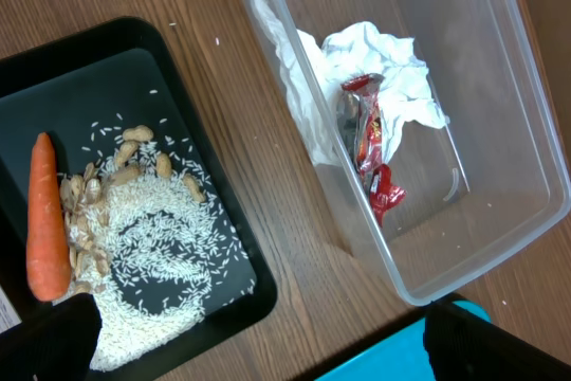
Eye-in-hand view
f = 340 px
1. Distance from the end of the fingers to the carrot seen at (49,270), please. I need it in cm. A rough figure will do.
approx. 24cm
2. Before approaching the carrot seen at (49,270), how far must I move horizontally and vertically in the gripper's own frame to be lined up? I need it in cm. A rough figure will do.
left: 17cm, then down: 10cm
